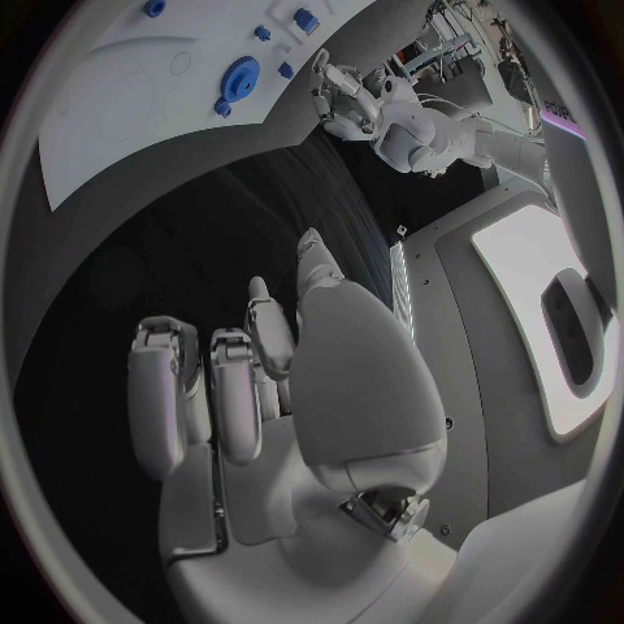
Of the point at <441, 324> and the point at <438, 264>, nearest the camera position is the point at <441, 324>.
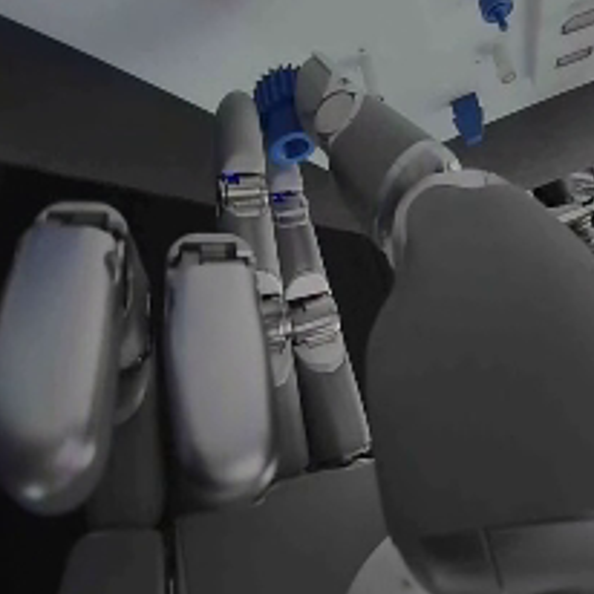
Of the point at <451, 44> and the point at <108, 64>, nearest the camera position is the point at <108, 64>.
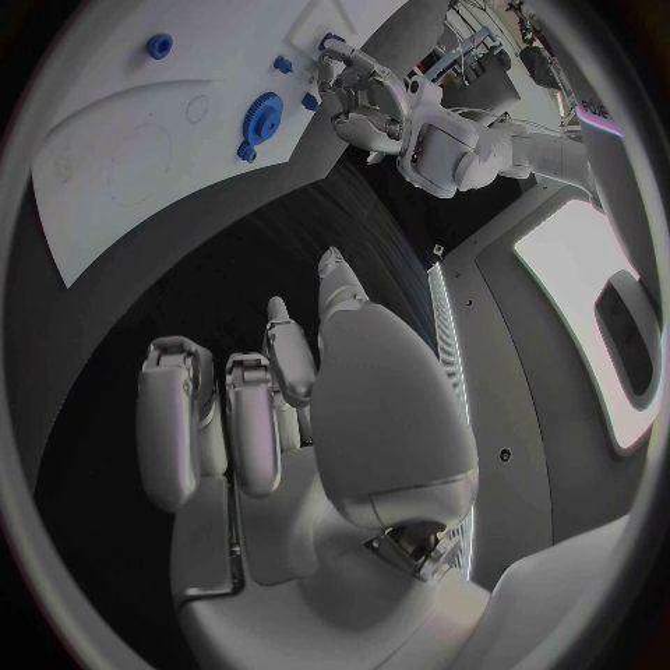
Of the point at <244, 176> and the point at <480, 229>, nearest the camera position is the point at <244, 176>.
